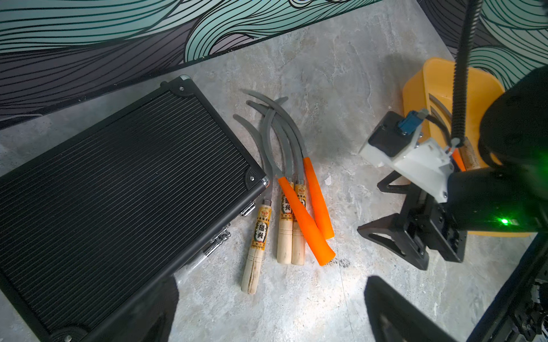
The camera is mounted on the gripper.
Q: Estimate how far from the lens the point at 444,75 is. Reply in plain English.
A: 453 millimeters.
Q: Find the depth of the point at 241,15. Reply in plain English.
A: About 365 millimeters from the camera.
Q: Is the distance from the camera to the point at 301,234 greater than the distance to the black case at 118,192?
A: yes
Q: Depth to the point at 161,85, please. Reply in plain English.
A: Roughly 287 millimeters.
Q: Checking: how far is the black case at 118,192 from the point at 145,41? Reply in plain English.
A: Close to 233 millimeters.
